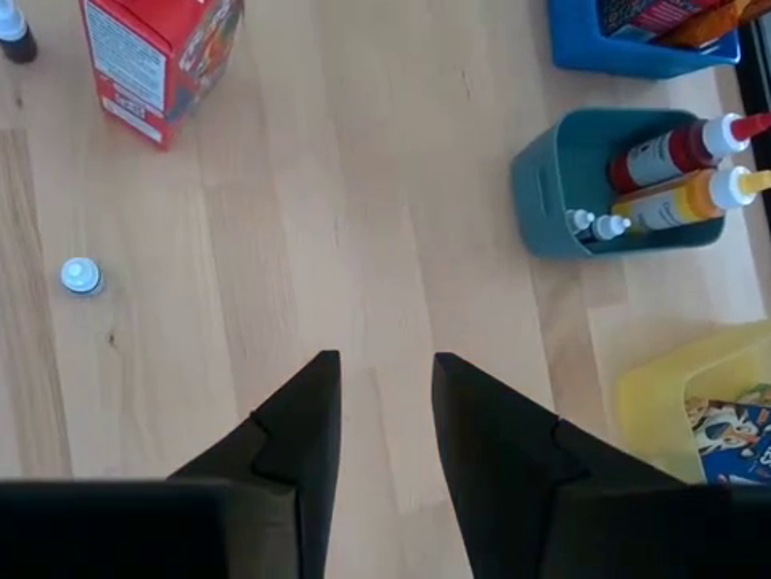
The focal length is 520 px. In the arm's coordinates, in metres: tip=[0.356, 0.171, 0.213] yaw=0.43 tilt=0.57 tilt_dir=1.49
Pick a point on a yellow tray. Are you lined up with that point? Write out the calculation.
Yellow tray: at (667, 378)
Going straight down, the gripper lands at: (250, 360)
Gap right in the image ≈ 0.295 m
Gap up in the image ≈ -0.012 m
Image right, in the arm's axes = (cos(yaw), sin(yaw)) = (cos(0.43), sin(0.43)) = (0.909, 0.417)
Image up, in the arm's axes = (-sin(yaw), cos(yaw)) = (-0.417, 0.909)
Move = gap right * image right + gap up * image up = 0.295 * (0.909, 0.417) + (-0.012) * (-0.417, 0.909) = (0.273, 0.112) m
Goal = tip + move = (0.356, 0.171) + (0.273, 0.112) = (0.629, 0.283) m
Distance to move = sqrt(0.273^2 + 0.112^2) = 0.295 m
Lined up (within 0.02 m)? 0.295 >= 0.02, so no
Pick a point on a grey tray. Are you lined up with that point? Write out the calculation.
Grey tray: at (554, 168)
Going straight down, the gripper lands at: (250, 360)
Gap right in the image ≈ 0.189 m
Gap up in the image ≈ 0.128 m
Image right, in the arm's axes = (cos(yaw), sin(yaw)) = (cos(0.43), sin(0.43)) = (0.909, 0.417)
Image up, in the arm's axes = (-sin(yaw), cos(yaw)) = (-0.417, 0.909)
Move = gap right * image right + gap up * image up = 0.189 * (0.909, 0.417) + 0.128 * (-0.417, 0.909) = (0.118, 0.195) m
Goal = tip + move = (0.356, 0.171) + (0.118, 0.195) = (0.474, 0.366) m
Distance to move = sqrt(0.118^2 + 0.195^2) = 0.228 m
Lined up (within 0.02 m)? 0.228 >= 0.02, so no
